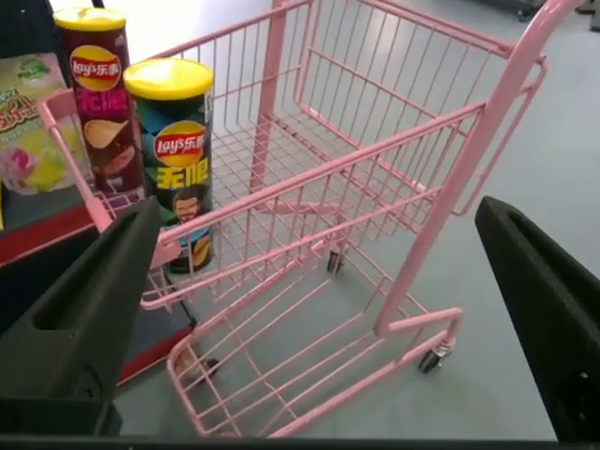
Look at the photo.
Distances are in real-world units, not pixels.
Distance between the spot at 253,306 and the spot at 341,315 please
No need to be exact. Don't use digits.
twenty-four centimetres
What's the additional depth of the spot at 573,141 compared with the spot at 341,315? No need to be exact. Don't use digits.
sixty centimetres
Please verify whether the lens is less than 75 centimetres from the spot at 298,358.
no
